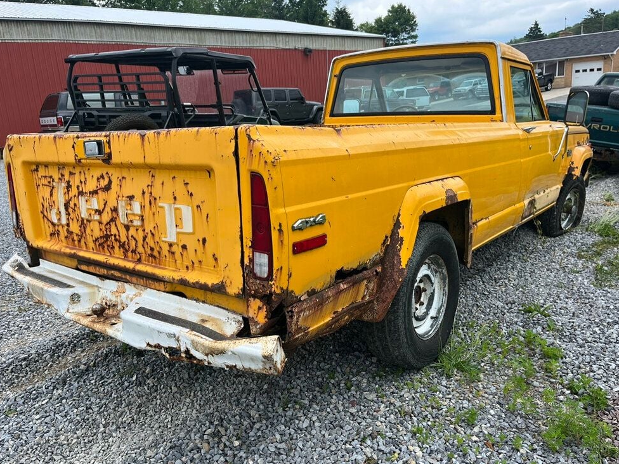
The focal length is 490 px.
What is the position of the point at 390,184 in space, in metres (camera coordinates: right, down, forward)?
(0.42, -0.25, 2.54)

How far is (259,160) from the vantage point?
1.93 metres

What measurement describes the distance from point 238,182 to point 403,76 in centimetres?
281

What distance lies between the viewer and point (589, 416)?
2.65m

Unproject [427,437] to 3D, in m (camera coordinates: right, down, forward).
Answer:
(0.59, 1.03, 2.47)

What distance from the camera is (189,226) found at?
230 centimetres

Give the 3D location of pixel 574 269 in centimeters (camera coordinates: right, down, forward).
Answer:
(256, 36, 474)

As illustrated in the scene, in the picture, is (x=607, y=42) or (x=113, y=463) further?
(x=607, y=42)

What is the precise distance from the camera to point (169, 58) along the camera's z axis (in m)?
5.93

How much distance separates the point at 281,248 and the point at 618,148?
340 inches

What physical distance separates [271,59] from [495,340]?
19796 mm

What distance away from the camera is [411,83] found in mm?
4291

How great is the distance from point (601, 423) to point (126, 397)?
8.61ft

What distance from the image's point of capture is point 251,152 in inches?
76.6

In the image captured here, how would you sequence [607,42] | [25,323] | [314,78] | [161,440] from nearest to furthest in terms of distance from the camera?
1. [161,440]
2. [25,323]
3. [314,78]
4. [607,42]

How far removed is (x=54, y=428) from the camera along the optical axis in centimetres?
264

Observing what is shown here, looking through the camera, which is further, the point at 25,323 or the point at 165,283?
the point at 25,323

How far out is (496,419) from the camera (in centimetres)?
260

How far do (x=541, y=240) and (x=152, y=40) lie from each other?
17.0m

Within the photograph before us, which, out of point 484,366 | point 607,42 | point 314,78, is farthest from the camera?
point 607,42

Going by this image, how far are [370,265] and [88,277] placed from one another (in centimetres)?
161

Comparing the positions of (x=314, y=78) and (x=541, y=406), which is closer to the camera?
(x=541, y=406)

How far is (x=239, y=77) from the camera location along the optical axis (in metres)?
7.20
